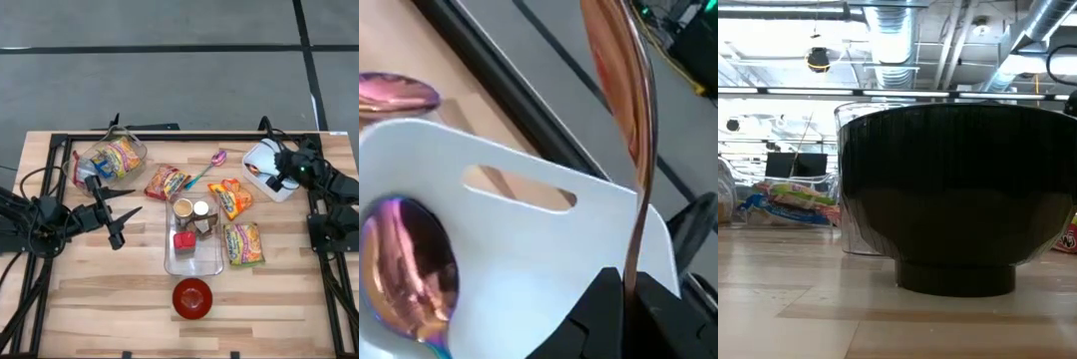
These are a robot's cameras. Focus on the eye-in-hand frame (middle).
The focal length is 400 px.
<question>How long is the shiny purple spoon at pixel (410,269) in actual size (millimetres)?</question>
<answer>The estimate for the length of the shiny purple spoon at pixel (410,269) is 60 mm.</answer>
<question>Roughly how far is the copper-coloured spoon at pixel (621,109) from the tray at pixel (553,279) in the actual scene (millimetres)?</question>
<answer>The estimated distance from the tray at pixel (553,279) to the copper-coloured spoon at pixel (621,109) is 154 mm.</answer>
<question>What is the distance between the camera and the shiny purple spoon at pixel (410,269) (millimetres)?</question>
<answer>The shiny purple spoon at pixel (410,269) lies at roughly 164 mm from the camera.</answer>
